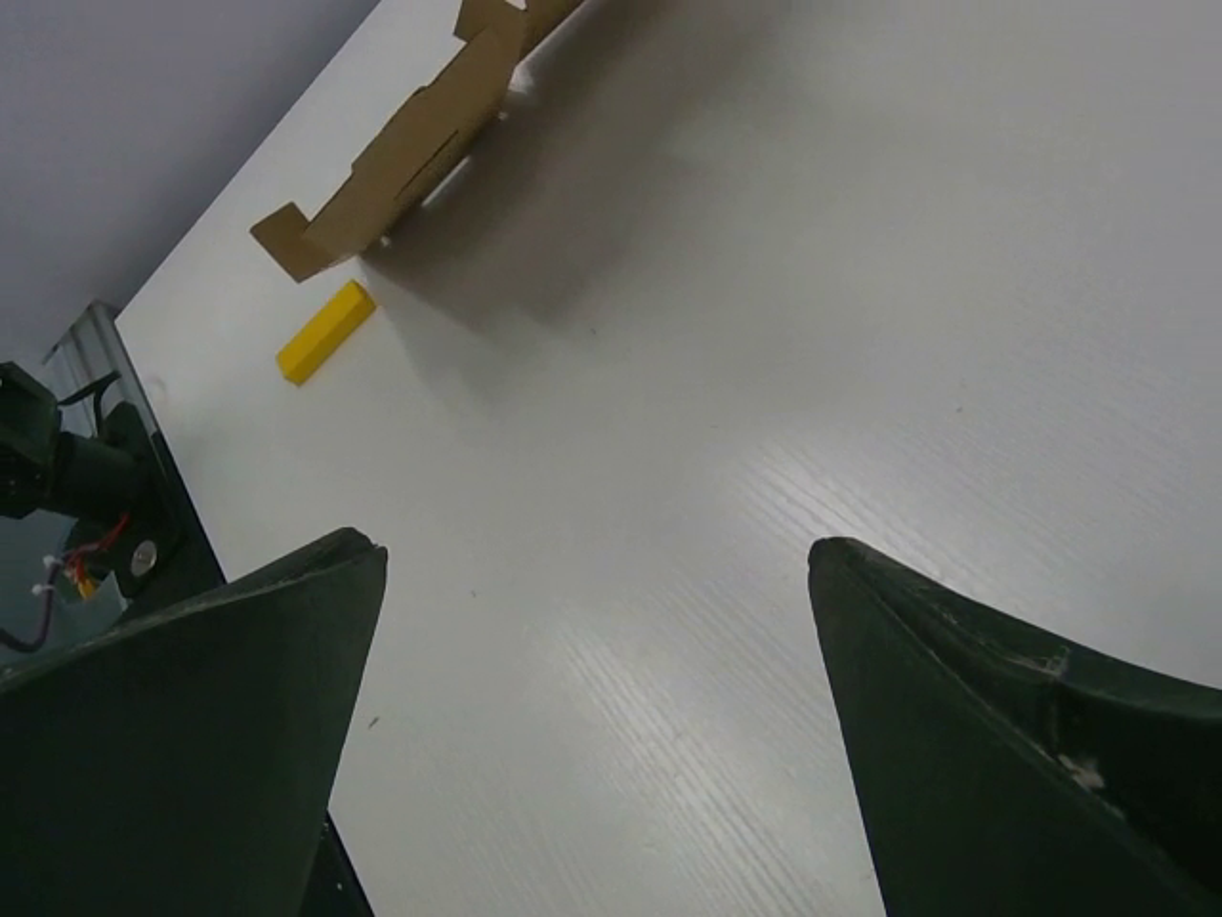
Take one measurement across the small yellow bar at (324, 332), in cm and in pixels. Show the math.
True size: about 8.7 cm
Opposite edges: (284, 373), (365, 292)
Apparent size = sqrt((365 - 284)^2 + (373 - 292)^2) = 115 px
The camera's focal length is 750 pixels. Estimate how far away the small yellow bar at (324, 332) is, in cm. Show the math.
Distance from the camera = focal length * true size / apparent size = 750 * 8.7 / 115 = 56.7 cm
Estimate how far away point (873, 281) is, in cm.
37.6
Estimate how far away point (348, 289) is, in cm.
56.1
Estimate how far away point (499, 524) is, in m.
0.431
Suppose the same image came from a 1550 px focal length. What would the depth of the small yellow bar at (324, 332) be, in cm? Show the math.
Distance from the camera = focal length * true size / apparent size = 1550 * 8.7 / 115 = 117.3 cm
